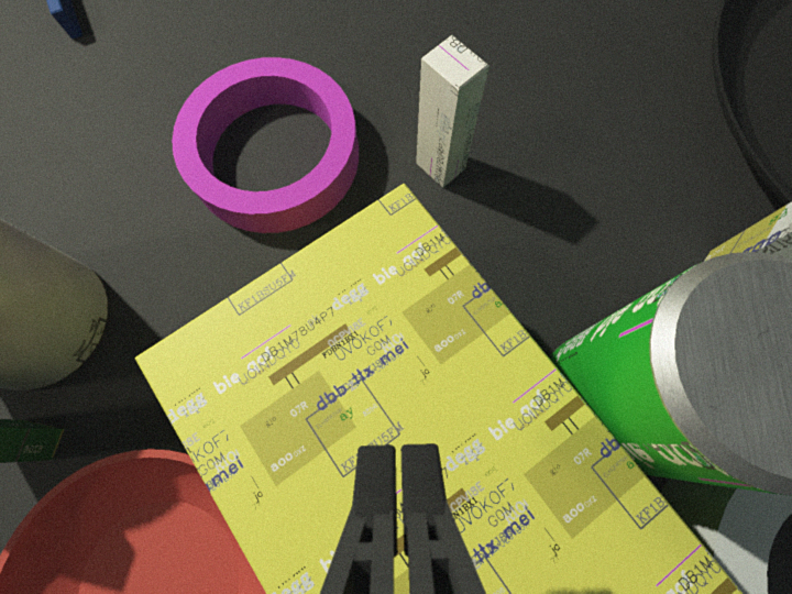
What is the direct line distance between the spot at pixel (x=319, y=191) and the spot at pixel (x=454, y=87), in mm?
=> approx. 89 millimeters
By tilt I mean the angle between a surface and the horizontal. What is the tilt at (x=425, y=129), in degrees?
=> approx. 90 degrees
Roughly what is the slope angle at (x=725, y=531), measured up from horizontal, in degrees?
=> approx. 0 degrees
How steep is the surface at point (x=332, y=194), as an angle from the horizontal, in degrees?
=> approx. 90 degrees
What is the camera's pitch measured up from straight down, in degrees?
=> approx. 17 degrees
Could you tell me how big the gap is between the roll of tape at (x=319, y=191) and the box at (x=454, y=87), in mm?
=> approx. 35 millimeters
